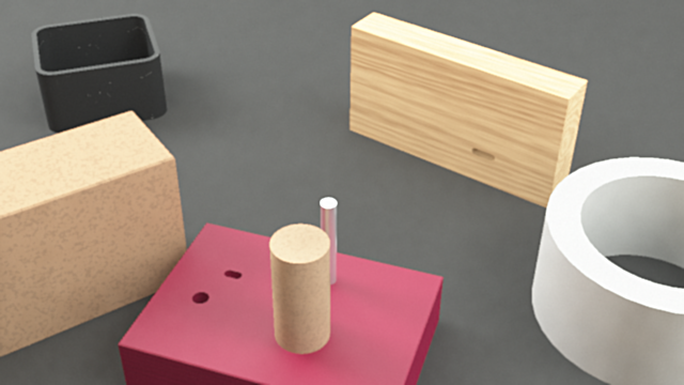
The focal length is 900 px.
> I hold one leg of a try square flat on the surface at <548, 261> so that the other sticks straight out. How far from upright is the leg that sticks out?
Around 90 deg.
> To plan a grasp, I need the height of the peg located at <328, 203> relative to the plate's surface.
Around 4cm.
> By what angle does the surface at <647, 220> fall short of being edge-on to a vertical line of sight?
Around 0 deg.
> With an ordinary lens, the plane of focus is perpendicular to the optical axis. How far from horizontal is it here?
Around 53 deg.
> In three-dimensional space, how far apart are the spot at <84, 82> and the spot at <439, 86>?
Around 20cm.
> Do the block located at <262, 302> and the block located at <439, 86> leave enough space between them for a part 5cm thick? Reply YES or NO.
YES.
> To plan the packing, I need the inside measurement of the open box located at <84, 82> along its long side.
Around 6cm.
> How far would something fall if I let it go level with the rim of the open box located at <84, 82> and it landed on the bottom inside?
Around 4cm.
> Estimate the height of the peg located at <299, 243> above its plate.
Around 5cm.
